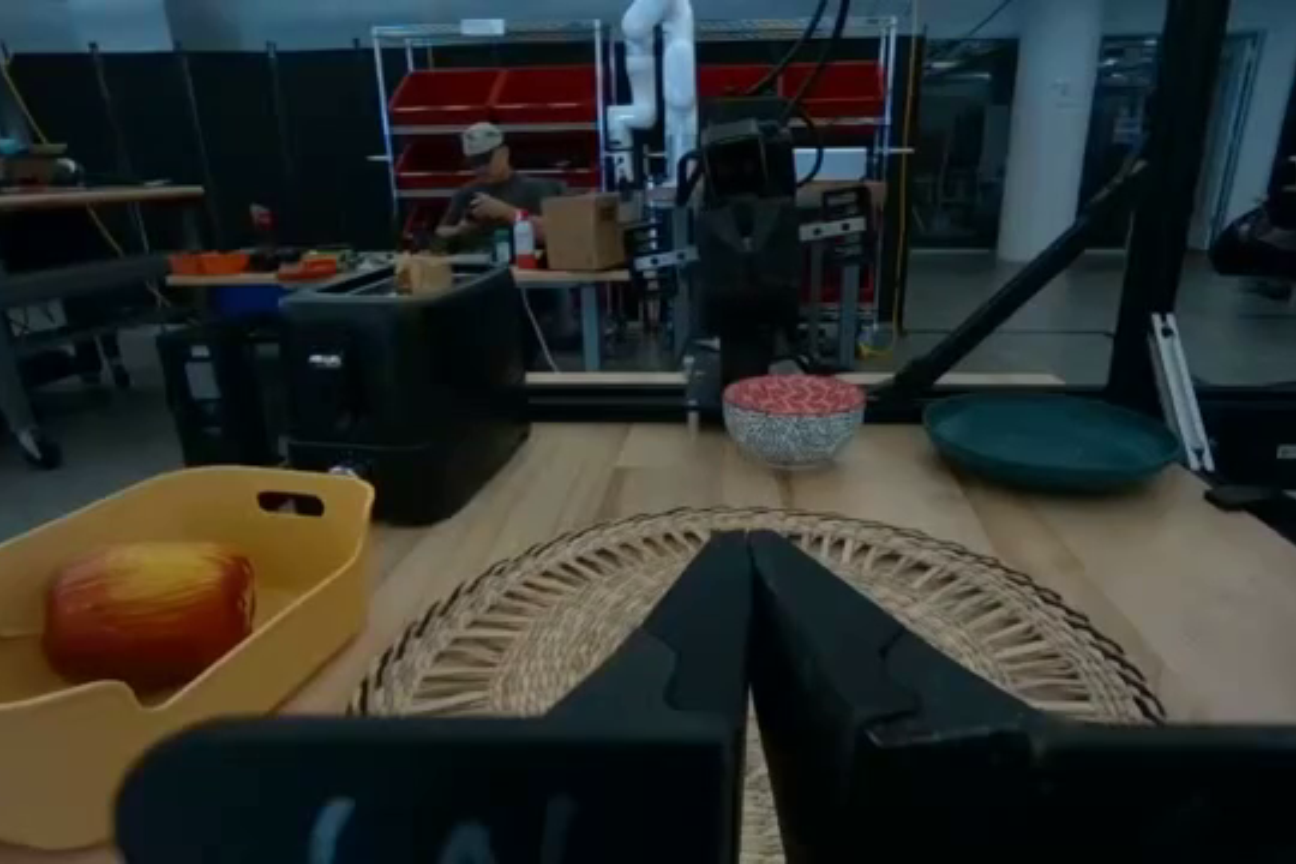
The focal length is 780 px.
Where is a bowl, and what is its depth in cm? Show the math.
Location: (790, 411)
Edges: (726, 421), (860, 421)
Apparent size = 860 − 726 = 134 px
Actual size ≈ 10.9 cm
Distance from the camera = focal length × actual size / apparent size = 780 × 10.9 / 134 = 63.4 cm
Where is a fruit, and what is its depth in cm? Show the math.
Location: (150, 601)
Edges: (148, 543), (148, 690)
Apparent size = 690 − 543 = 147 px
Actual size ≈ 7.0 cm
Distance from the camera = focal length × actual size / apparent size = 780 × 7.0 / 147 = 37.1 cm
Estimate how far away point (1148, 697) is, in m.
0.365
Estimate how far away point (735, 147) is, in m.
0.568
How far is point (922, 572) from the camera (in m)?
0.480
